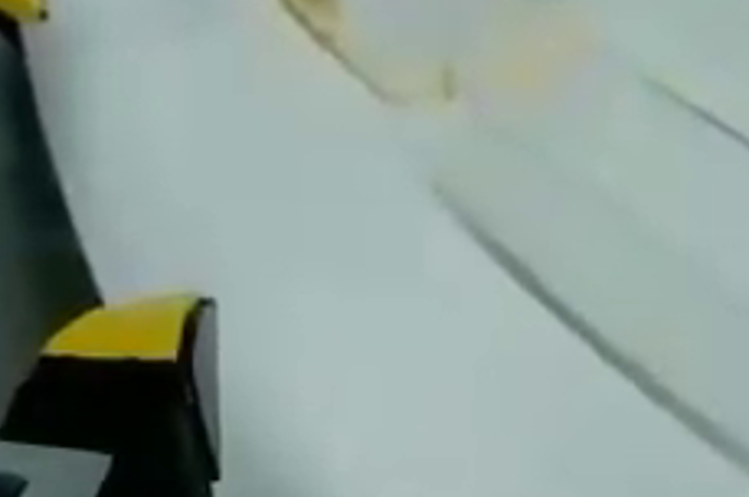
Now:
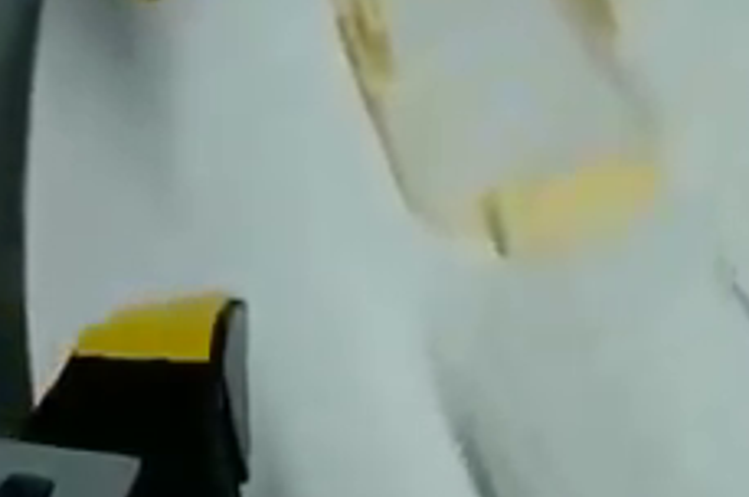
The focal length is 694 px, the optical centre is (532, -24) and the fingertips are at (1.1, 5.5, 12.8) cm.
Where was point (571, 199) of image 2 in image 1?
[504, 61]
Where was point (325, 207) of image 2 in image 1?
[311, 114]
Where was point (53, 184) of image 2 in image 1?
[71, 165]
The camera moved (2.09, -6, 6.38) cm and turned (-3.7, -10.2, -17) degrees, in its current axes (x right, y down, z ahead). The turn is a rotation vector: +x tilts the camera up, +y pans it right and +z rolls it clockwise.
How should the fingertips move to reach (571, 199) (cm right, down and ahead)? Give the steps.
Match in image 1: (504, 61)
Lens distortion: small
Corrected for the turn = (504, 61) rotated by (3.7, 10.2, 17) degrees = (609, 23)
Disparity in y = 23 - 199 = -176 px
Pixels from centre = 23 - (-24) = 47 px
Depth = (focal length * move down - pixels from centre * move ahead) / disparity = (694 * (-6) - 47 * 6.38) / (-176) = (-4164 - 299.86) / (-176) = -4463.86 / (-176) = 25.4 cm
Right of the camera: about 1.5 cm
Down from the camera: about 8.5 cm
Offset = (right, down, depth) - fingertips = (1.5, 8.5, 25.4) - (1.1, 5.5, 12.8) = (0.4, 3.0, 12.6) cm
Would the fingertips close on that exact spot? no
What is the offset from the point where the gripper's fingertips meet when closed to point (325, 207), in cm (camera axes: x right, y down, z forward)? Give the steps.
Match in image 1: (311, 114)
Lens distortion: noticeable, but triangulation still works here
Corrected for the turn = (311, 114) rotated by (3.7, 10.2, 17) degrees = (418, 14)
Disparity in y = 14 - 207 = -193 px
Pixels from centre = 14 - (-24) = 38 px
Depth = (focal length * move down - pixels from centre * move ahead) / disparity = (694 * (-6) - 38 * 6.38) / (-193) = (-4164 - 242.44) / (-193) = -4406.44 / (-193) = 22.8 cm
Right of the camera: about -7.3 cm
Down from the camera: about 8.2 cm
Offset = (right, down, depth) - fingertips = (-7.3, 8.2, 22.8) - (1.1, 5.5, 12.8) = (-8.4, 2.7, 10.0) cm
Would the fingertips close on that exact spot? no
